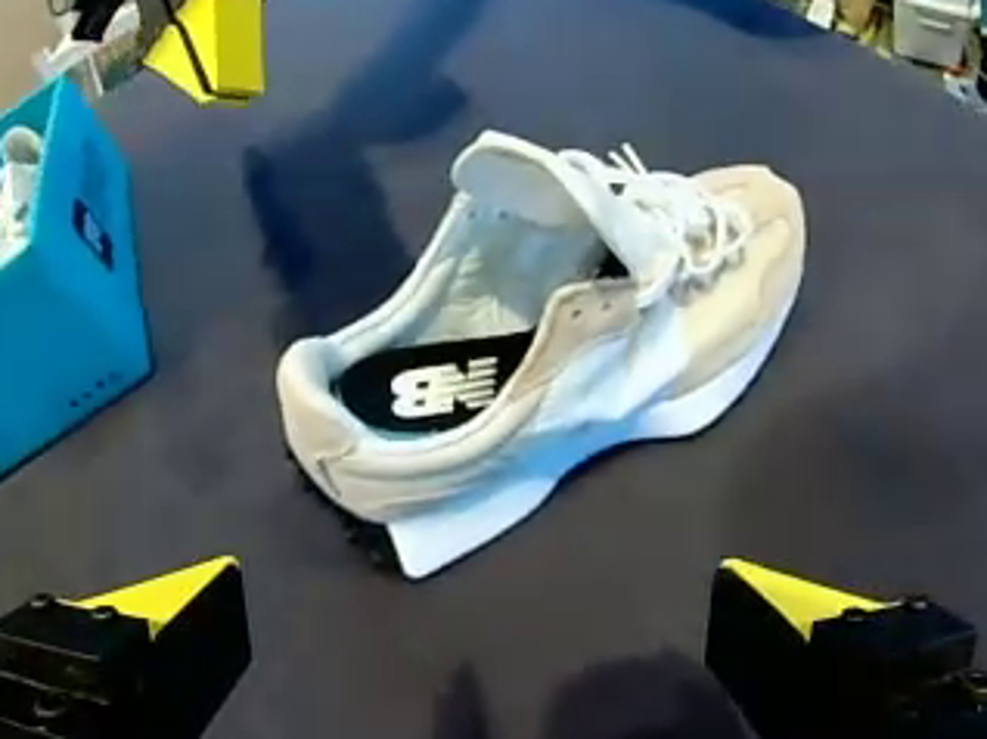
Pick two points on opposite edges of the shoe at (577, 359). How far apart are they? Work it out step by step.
True size ≈ 14.4 cm
Edge pixels: (438, 226), (660, 439)
Size in the image = √((660 - 438)² + (439 - 226)²) = 308 px
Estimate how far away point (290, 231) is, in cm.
49.0
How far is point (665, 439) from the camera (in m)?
0.313
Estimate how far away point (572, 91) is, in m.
0.517
